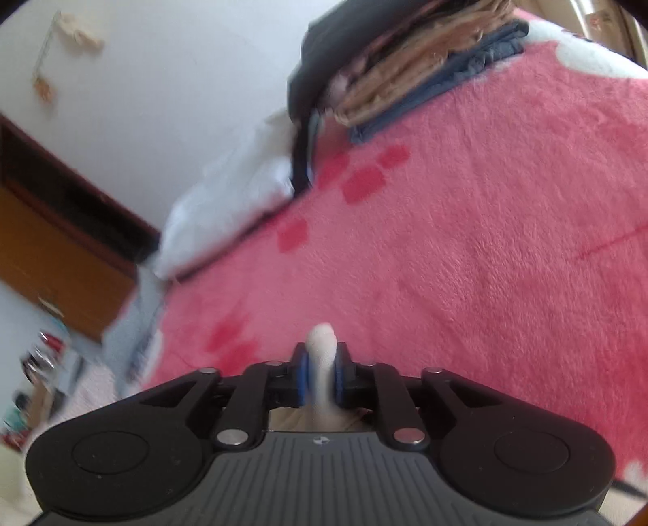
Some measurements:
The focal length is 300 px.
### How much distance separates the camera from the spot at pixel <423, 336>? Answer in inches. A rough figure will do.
5

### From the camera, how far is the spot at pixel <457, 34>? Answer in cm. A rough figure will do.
17

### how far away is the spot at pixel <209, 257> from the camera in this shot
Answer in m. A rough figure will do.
0.38

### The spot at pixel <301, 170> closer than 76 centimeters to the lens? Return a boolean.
True

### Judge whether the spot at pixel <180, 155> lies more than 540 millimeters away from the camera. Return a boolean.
True

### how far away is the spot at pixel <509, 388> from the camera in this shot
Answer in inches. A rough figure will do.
4

